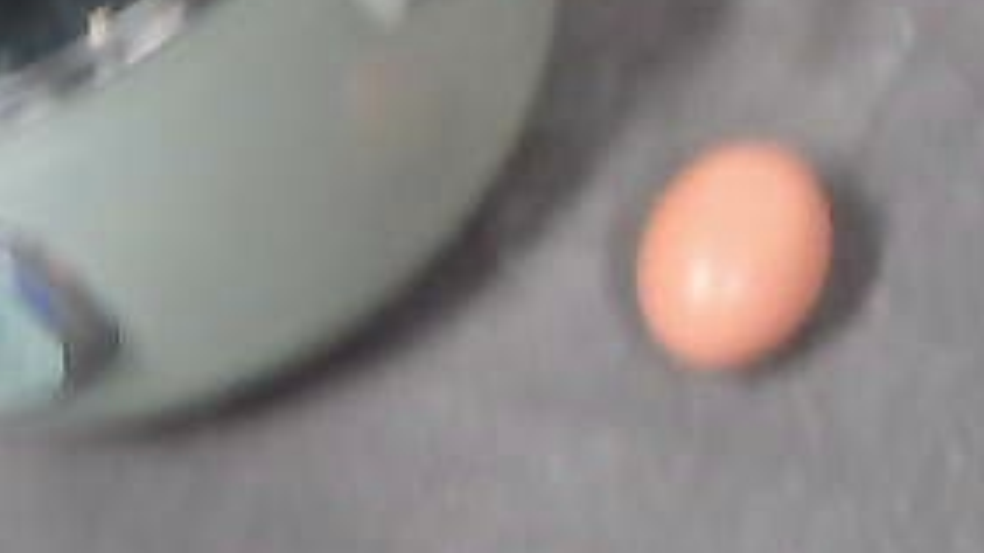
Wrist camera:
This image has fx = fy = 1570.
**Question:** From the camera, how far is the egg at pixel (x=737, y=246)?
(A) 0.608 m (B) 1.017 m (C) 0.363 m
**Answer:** C

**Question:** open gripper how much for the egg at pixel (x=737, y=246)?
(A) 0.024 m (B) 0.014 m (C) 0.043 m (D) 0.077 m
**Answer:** C

